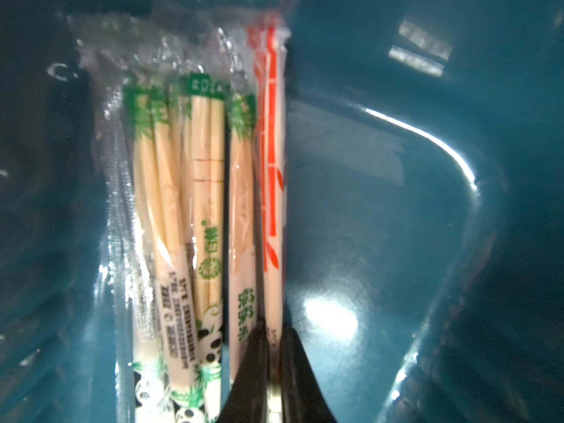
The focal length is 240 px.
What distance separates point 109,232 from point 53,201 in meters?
0.02

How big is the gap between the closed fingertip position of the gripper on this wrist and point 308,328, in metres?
0.02

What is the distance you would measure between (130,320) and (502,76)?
5.49 inches

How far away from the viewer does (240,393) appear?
0.205ft

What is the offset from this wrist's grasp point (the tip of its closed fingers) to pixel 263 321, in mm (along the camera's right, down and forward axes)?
(-3, -11, -8)

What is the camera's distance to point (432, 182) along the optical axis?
84mm

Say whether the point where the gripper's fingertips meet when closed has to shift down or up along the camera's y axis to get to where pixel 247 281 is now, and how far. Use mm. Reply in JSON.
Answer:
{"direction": "up", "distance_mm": 27}

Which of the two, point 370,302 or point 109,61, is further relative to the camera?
point 370,302

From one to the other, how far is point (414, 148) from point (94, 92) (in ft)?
0.34

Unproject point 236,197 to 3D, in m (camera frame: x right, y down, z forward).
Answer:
(-0.015, -0.004, 0.077)

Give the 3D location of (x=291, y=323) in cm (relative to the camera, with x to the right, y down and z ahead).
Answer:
(0.4, 4.3, 9.7)

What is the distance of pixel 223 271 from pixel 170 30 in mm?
72

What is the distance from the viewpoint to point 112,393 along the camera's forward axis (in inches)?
3.92

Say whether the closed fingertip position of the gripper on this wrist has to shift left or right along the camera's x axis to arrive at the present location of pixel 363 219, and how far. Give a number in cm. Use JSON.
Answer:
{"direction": "right", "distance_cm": 3.4}

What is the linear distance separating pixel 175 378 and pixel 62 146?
8.4 cm

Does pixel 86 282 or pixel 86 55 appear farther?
pixel 86 282

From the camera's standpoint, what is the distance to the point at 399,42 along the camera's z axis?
0.07 meters

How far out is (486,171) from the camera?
0.271 feet

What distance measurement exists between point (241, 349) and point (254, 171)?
5.9 centimetres

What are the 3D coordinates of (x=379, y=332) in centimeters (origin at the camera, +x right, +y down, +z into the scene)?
(4.0, 4.7, 10.0)

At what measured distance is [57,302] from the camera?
3.45 inches

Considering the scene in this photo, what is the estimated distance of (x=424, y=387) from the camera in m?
0.11

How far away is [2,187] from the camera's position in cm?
6.9

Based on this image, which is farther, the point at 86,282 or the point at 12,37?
the point at 86,282

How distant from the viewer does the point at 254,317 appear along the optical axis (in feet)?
0.28
